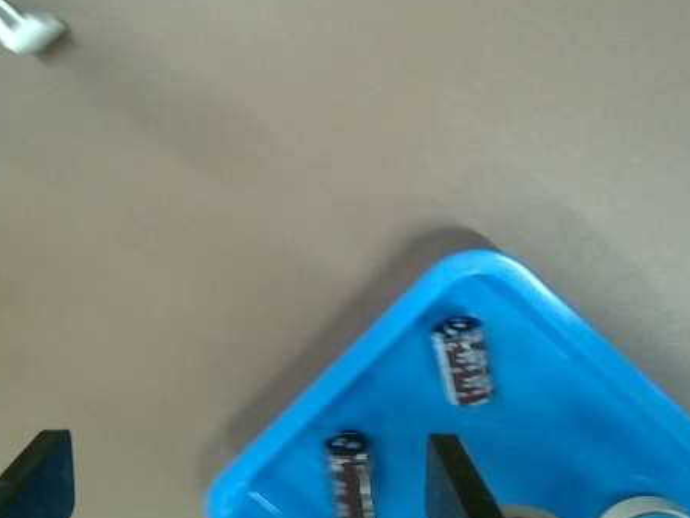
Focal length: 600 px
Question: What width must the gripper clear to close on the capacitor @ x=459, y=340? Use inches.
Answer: Looks like 1.1 inches.

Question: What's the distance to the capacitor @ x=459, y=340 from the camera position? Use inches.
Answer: 13.4 inches or so.

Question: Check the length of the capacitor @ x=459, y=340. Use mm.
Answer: Around 52 millimeters, longest side.

